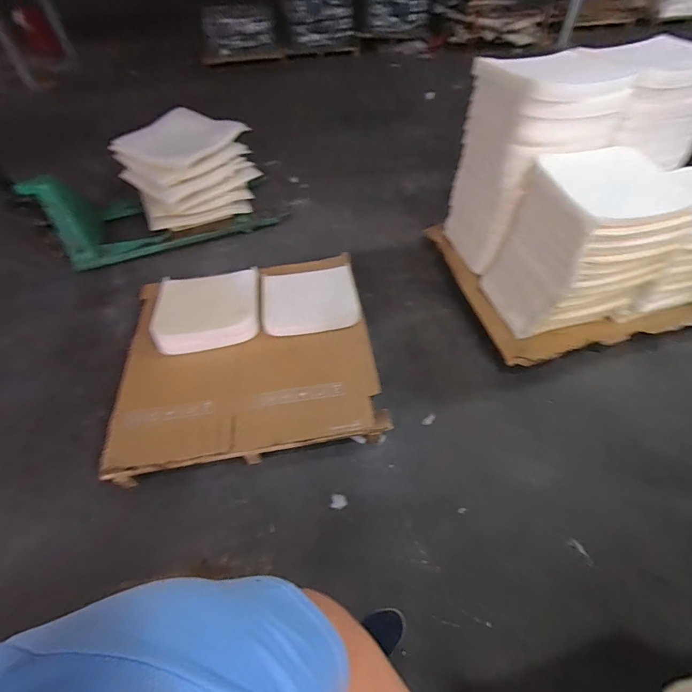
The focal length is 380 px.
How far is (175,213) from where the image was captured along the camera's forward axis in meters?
2.352

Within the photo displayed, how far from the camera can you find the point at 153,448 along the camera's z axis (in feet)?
4.813

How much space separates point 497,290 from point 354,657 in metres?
1.808

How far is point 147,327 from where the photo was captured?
71.07 inches

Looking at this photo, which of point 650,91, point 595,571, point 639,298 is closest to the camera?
point 595,571

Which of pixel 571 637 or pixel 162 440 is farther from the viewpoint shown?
pixel 162 440

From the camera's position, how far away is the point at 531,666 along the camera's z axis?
107.6 cm

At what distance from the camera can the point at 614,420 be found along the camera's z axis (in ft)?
5.319

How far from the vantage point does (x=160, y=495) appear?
55.79 inches

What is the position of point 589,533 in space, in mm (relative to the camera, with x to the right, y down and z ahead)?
(869, 671, 1346)

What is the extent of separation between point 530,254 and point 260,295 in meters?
1.267

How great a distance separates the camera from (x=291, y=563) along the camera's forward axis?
4.279 ft

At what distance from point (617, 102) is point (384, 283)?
1.244 meters

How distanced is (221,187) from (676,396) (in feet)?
8.763

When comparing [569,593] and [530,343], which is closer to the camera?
[569,593]

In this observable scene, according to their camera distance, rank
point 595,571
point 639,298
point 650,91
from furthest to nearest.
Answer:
1. point 639,298
2. point 650,91
3. point 595,571

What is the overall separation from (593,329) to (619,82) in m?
0.962

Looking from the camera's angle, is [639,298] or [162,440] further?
[639,298]

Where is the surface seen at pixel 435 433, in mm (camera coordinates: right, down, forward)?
(369, 365, 1565)

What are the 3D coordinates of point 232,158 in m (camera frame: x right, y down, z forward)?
(-0.714, -1.181, 2.370)

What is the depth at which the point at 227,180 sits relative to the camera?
2.424 meters

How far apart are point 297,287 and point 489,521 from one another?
51.57 inches

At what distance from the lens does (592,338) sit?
1.718 m
